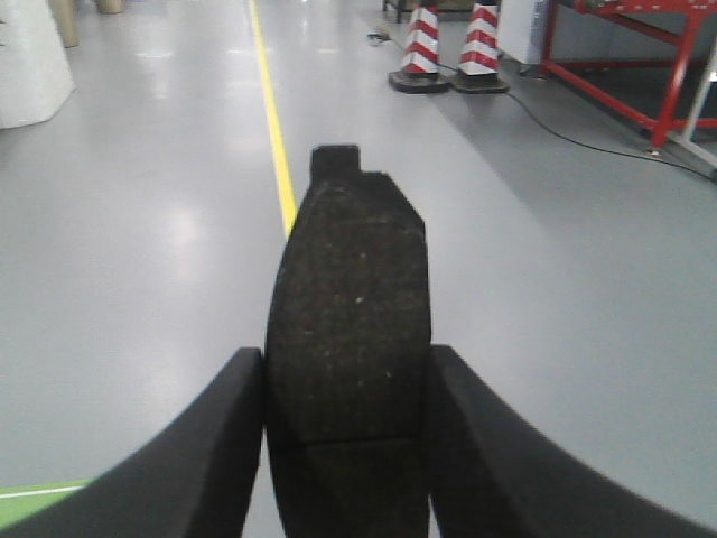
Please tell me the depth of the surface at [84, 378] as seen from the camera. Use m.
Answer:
1.447 metres
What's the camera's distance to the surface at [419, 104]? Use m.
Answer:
3.332 metres
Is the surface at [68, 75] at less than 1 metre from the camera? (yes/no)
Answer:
No
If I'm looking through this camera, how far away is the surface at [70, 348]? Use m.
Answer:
1.534 metres
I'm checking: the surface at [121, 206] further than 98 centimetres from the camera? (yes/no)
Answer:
Yes
